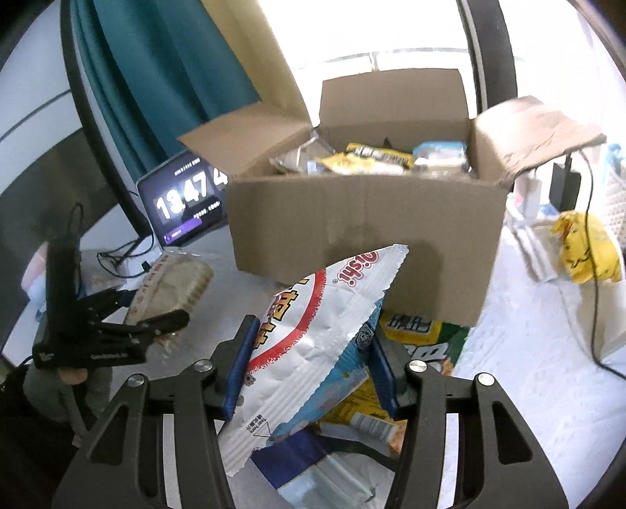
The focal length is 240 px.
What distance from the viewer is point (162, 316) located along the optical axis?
190 mm

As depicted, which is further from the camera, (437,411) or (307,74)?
(307,74)

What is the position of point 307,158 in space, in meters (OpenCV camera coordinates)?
(-0.003, -0.137, 0.313)

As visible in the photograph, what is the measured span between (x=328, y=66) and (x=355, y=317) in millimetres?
1955

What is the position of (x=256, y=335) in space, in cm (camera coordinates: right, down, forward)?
(-2.2, 3.2, 9.4)

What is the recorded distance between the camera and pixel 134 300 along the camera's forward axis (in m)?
0.215

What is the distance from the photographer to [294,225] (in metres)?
0.213

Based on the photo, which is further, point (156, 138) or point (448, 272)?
point (156, 138)

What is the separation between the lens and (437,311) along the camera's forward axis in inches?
6.88

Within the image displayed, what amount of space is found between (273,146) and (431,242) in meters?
0.252

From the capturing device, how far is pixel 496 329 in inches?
6.53

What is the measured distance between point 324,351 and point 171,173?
1.566 ft

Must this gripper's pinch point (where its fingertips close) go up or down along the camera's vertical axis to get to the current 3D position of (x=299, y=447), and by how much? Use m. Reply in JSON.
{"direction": "down", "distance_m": 0.096}

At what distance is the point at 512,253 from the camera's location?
21.8 cm

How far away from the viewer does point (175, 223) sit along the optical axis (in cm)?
42.2

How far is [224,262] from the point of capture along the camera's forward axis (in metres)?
0.358

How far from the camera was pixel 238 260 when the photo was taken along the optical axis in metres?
0.277

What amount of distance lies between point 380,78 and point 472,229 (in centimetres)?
34.1

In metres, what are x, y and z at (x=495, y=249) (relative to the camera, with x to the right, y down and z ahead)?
(0.133, -0.006, 0.135)

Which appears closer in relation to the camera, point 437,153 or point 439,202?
point 439,202

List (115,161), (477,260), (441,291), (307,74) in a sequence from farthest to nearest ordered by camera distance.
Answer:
(307,74) > (115,161) > (441,291) > (477,260)

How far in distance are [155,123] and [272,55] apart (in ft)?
1.047

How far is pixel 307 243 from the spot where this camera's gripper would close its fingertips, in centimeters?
9.7

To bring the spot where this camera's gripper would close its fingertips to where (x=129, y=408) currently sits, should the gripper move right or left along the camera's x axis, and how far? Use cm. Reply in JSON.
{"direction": "left", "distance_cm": 5.4}

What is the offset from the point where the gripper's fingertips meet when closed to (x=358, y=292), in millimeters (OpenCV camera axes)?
(19, -22, -33)

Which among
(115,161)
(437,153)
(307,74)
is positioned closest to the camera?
(437,153)

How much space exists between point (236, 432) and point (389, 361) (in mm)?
59
